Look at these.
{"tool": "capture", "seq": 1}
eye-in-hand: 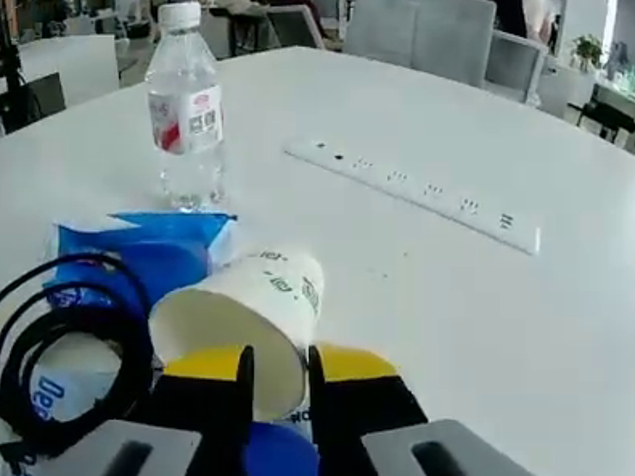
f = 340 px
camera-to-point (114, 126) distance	43.4 centimetres
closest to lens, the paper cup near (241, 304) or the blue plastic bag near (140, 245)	the paper cup
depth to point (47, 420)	12.0 centimetres
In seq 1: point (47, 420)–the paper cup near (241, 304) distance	13.7 centimetres
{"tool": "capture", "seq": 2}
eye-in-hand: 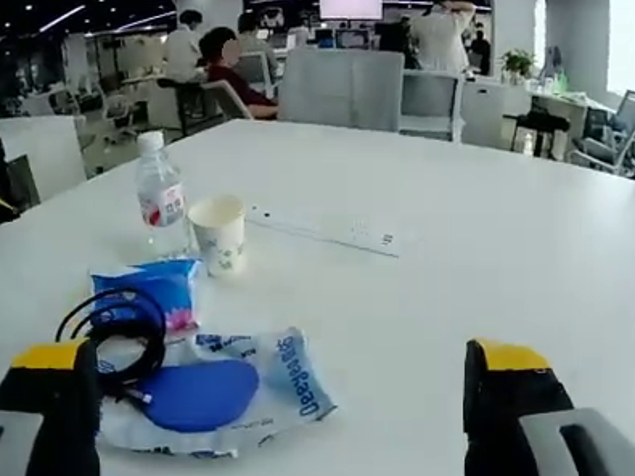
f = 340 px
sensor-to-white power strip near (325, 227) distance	54.4 centimetres
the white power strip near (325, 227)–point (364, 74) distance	87.8 centimetres
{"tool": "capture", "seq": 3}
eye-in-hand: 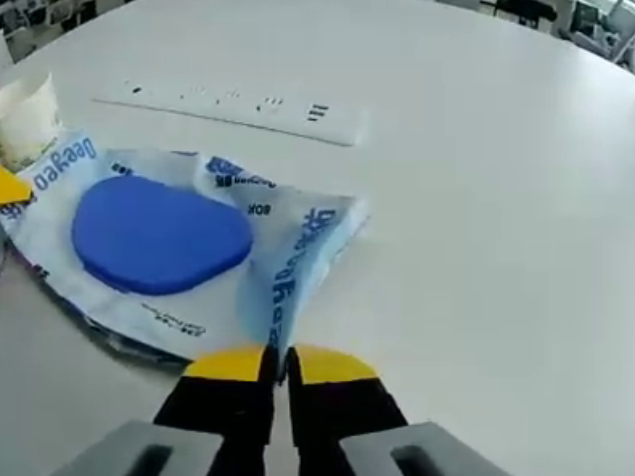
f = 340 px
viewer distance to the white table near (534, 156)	25.9 centimetres
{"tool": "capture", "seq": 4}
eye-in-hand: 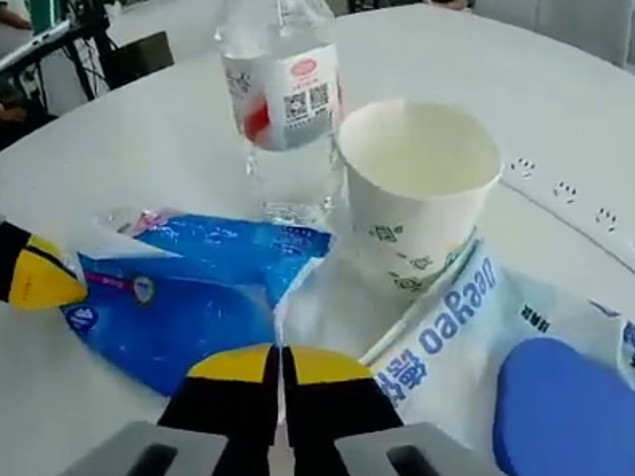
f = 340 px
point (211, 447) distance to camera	5.8 centimetres
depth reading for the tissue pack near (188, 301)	15.8 centimetres
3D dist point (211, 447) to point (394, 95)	37.3 centimetres
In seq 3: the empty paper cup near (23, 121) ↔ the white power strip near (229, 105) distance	18.3 centimetres
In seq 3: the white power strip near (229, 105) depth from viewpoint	28.7 centimetres
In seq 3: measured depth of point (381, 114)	28.3 centimetres
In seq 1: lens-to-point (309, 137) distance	43.7 centimetres
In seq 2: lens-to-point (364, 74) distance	117.0 centimetres
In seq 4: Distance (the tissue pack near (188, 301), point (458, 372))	14.0 centimetres
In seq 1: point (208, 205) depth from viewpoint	29.8 centimetres
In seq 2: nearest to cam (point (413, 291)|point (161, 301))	point (161, 301)
